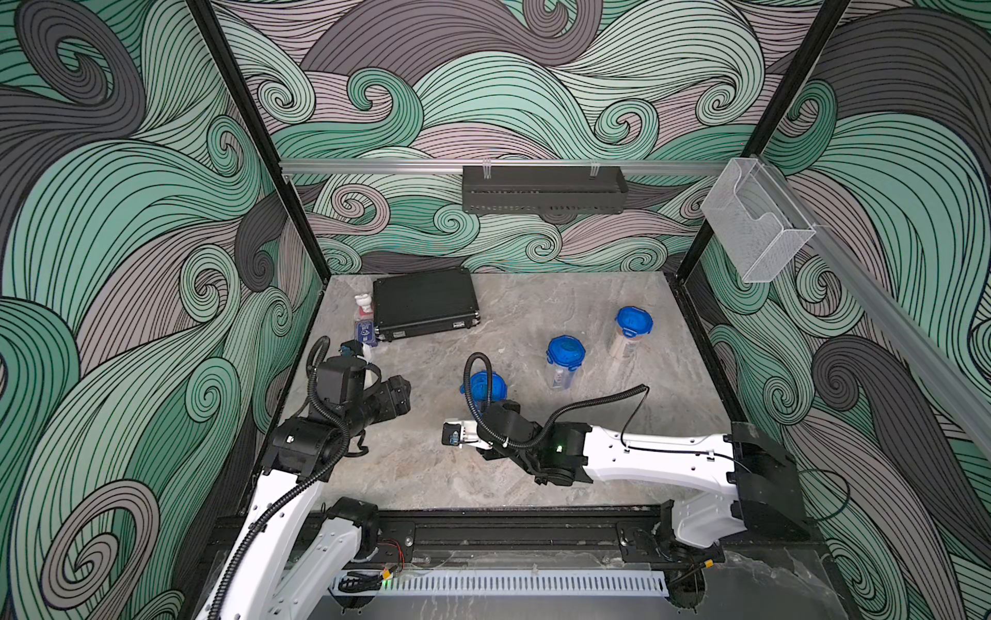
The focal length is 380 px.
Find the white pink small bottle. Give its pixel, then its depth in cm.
(363, 316), 112.4 cm
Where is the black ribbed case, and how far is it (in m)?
(446, 300), 1.066 m
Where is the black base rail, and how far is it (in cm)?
(598, 534), 77.5 cm
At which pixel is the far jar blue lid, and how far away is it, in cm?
(634, 322), 93.6 cm
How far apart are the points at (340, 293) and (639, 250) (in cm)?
96.8
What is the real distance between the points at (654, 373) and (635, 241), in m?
0.417
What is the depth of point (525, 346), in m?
1.061
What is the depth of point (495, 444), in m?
0.551
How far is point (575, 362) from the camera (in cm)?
85.7
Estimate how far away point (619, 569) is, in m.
0.728
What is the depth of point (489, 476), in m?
0.837
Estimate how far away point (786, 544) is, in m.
0.752
